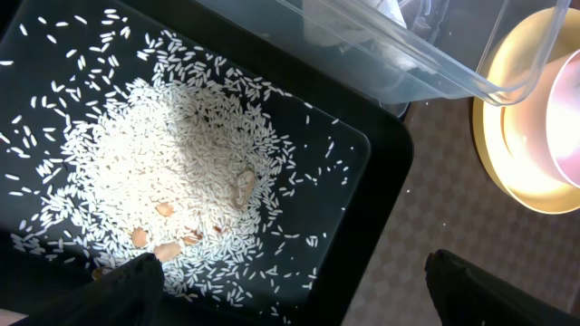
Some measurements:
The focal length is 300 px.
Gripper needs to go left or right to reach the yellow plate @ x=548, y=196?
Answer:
right
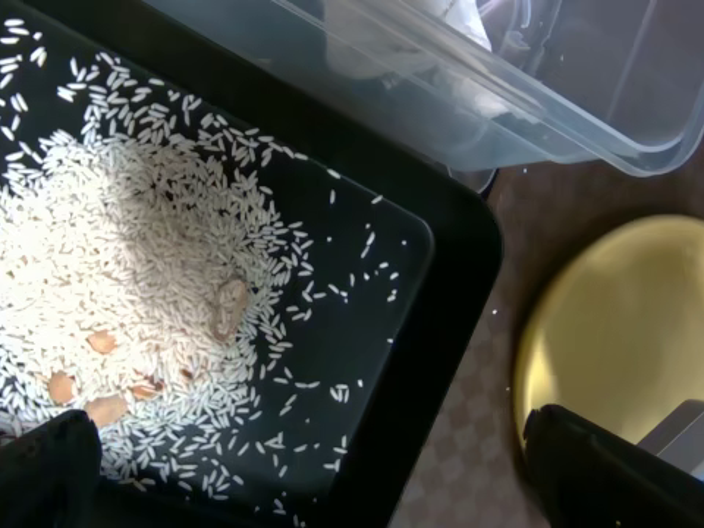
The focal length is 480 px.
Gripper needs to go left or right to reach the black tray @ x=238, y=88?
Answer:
left
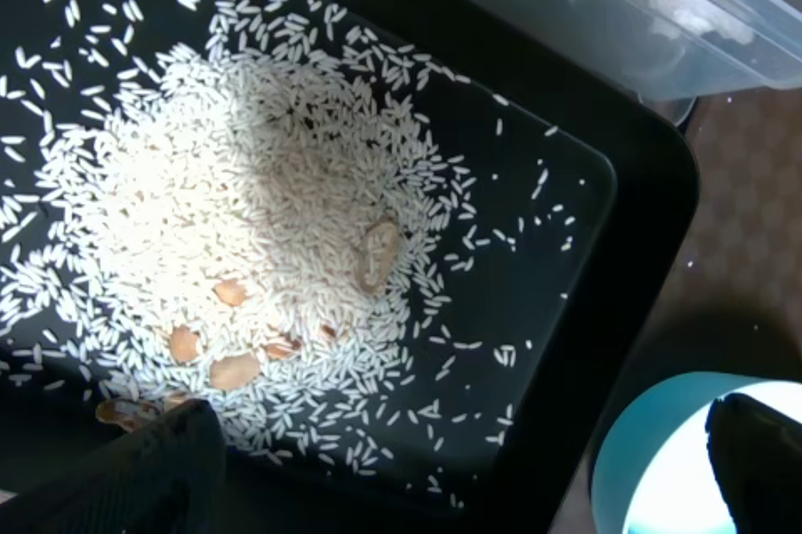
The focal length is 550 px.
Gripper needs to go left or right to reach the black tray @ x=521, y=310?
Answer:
right
